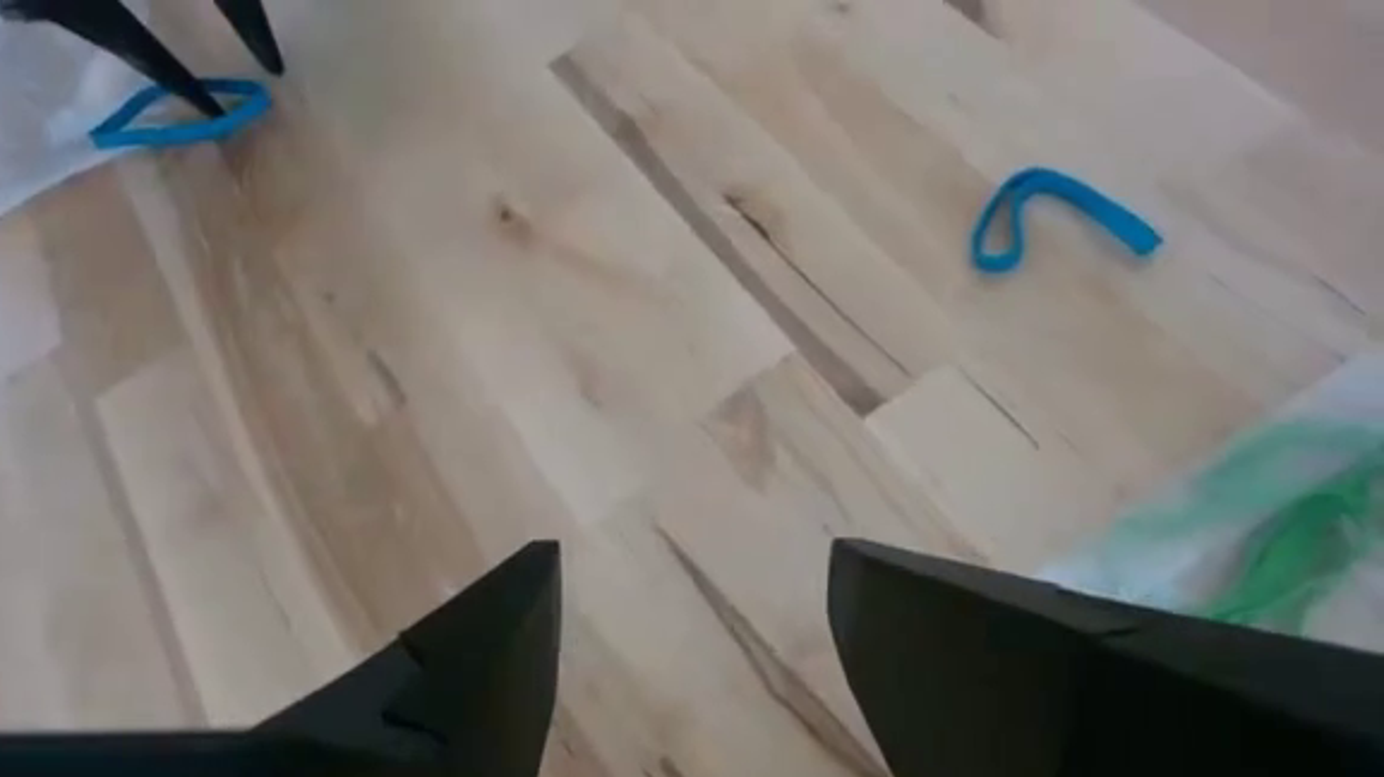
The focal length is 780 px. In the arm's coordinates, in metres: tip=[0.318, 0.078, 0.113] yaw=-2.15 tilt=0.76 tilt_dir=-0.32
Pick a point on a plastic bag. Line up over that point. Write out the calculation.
Plastic bag: at (1248, 550)
Where the gripper would land: (760, 654)
Offset right in the picture: about 0.126 m
Offset up in the picture: about 0.024 m
Picture right, in the arm's axes = (cos(yaw), sin(yaw)) = (cos(-2.15), sin(-2.15)) = (-0.547, -0.837)
Picture up, in the arm's axes = (-sin(yaw), cos(yaw)) = (0.837, -0.547)
Move = offset right * picture right + offset up * picture up = 0.126 * (-0.547, -0.837) + 0.024 * (0.837, -0.547) = (-0.049, -0.119) m
Goal = tip + move = (0.318, 0.078) + (-0.049, -0.119) = (0.269, -0.041) m
Length of the move = sqrt((-0.049)^2 + (-0.119)^2) = 0.129 m
Lined up to begin with (within 0.02 m)? 0.129 >= 0.02, so no
